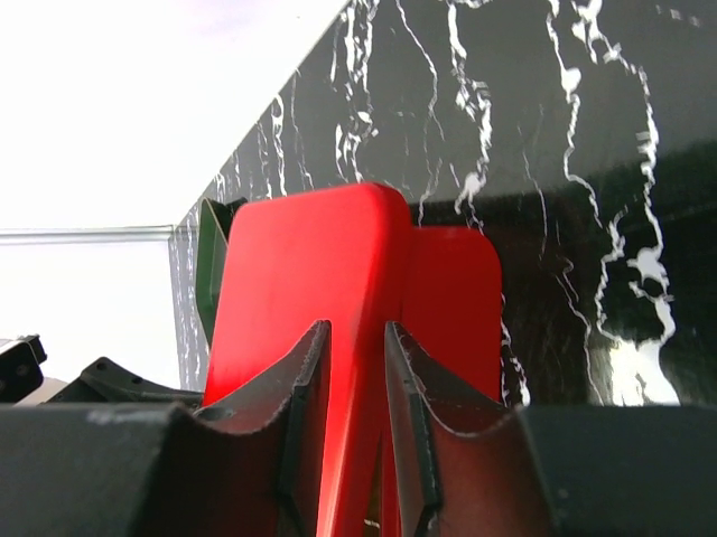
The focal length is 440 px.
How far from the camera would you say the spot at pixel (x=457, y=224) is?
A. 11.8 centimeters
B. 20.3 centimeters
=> B.
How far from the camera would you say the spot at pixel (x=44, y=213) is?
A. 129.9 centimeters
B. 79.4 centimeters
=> B.
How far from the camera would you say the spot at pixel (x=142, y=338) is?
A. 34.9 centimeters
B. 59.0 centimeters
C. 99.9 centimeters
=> C.
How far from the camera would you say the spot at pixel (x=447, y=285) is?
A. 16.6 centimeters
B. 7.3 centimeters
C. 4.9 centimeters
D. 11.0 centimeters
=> A.
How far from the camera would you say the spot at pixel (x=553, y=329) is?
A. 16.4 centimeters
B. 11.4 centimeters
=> A.
